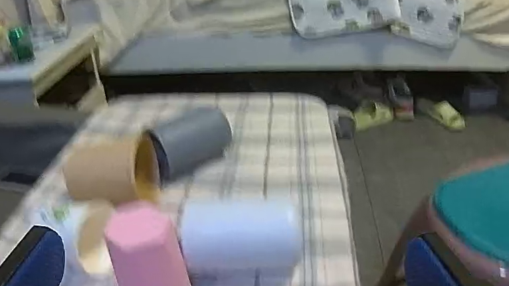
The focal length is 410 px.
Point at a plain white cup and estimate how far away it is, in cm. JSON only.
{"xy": [241, 236], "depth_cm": 32.9}
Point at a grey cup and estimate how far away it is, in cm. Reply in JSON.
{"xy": [189, 140], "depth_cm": 49.5}
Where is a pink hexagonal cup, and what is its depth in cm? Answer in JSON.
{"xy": [149, 264], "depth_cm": 28.3}
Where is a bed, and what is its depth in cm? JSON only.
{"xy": [203, 52], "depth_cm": 149.2}
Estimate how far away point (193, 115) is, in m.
0.519
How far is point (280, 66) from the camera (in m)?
1.486
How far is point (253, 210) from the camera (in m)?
0.342
